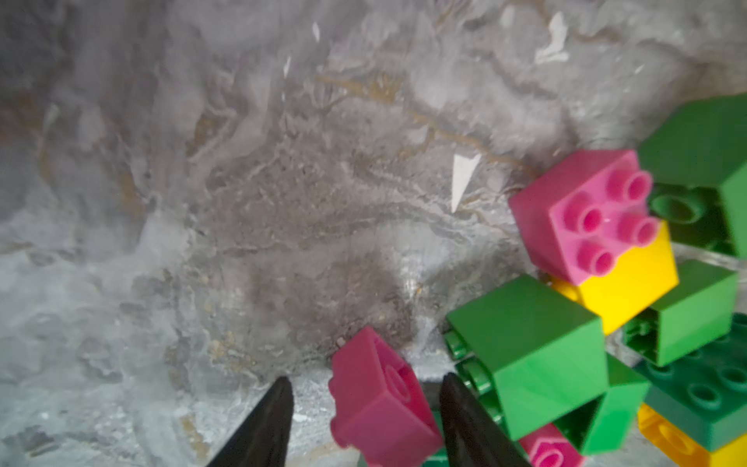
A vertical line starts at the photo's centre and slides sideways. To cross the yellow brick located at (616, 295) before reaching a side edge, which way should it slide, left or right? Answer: Right.
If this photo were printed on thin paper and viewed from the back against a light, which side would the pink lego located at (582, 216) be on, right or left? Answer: Left.
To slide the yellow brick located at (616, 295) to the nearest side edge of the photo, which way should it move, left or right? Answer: Right.
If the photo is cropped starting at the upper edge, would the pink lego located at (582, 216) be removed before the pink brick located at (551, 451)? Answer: Yes.
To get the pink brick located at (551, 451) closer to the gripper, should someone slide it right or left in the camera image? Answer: Left.
